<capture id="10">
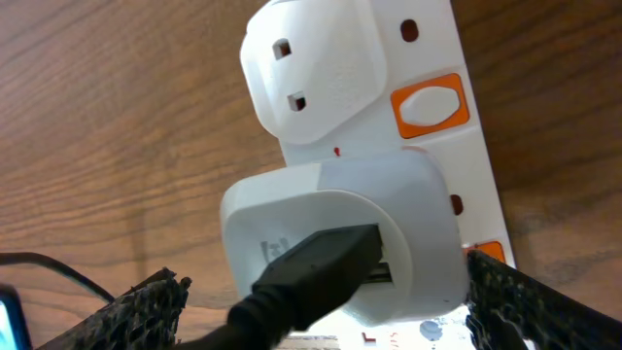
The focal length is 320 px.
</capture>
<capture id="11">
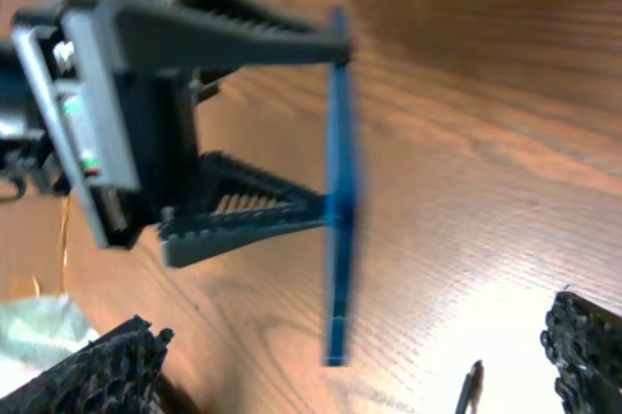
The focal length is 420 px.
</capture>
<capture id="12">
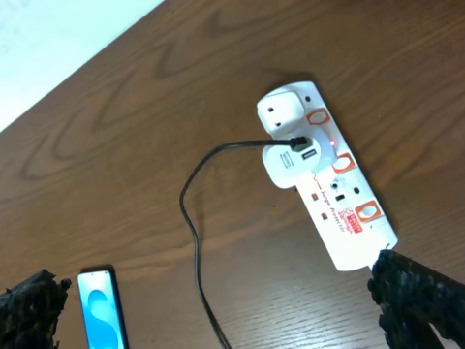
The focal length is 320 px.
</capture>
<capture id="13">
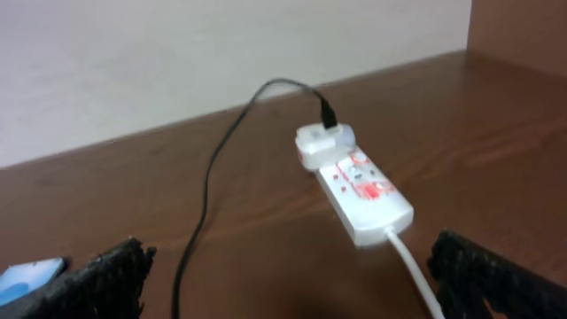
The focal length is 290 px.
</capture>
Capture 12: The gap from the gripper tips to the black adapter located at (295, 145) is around 9 inches.
